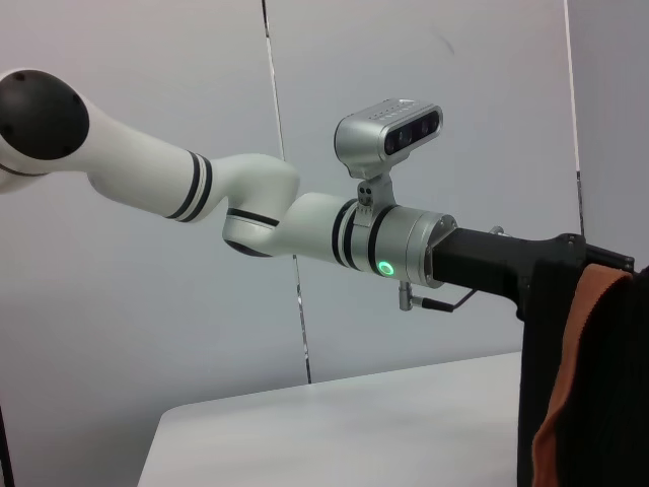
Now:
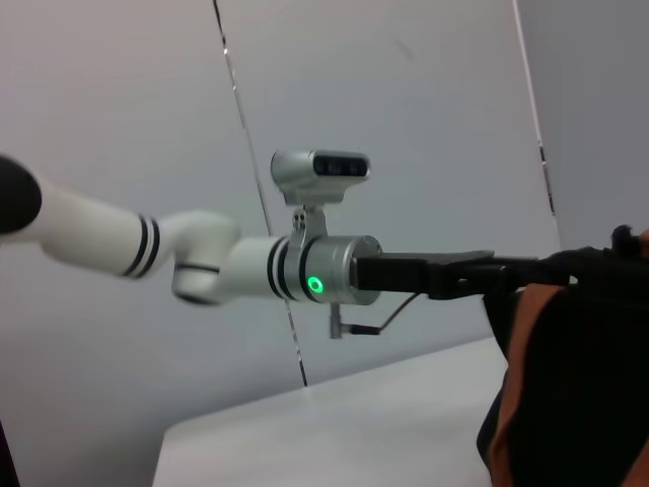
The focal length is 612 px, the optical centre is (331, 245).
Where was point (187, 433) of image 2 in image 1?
[185, 418]
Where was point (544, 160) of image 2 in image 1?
[578, 177]
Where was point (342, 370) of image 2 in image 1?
[349, 371]
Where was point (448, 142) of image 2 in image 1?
[482, 148]
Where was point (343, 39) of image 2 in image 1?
[384, 32]
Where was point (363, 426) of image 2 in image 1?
[368, 429]
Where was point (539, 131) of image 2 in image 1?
[577, 146]
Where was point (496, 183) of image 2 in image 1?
[527, 195]
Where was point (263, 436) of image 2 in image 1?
[263, 429]
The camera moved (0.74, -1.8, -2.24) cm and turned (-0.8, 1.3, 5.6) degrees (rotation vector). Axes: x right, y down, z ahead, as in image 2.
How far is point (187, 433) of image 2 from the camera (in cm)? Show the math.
Same point in image 1: (185, 418)
Lens distortion: small
Corrected for the turn = (185, 418) rotated by (0.8, -1.3, -5.6) degrees = (188, 424)
Parallax in y = 424 − 433 = -9 px, too small to triangulate
Estimated depth ≈ 77.9 cm
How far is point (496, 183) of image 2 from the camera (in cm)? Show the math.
Same point in image 1: (527, 195)
Lens distortion: small
Corrected for the turn = (527, 195) rotated by (0.8, -1.3, -5.6) degrees = (506, 169)
Parallax in y = 169 − 183 = -14 px
Pixels from centre = 169 − 245 = -76 px
Depth = (focal length × move down − pixels from centre × move ahead) / parallax = (612 × (-1.8) − (-76) × (-2.24)) / (-14) = (-1101.6 − 170.24) / (-14) = -1271.84 / (-14) = 90.8 cm
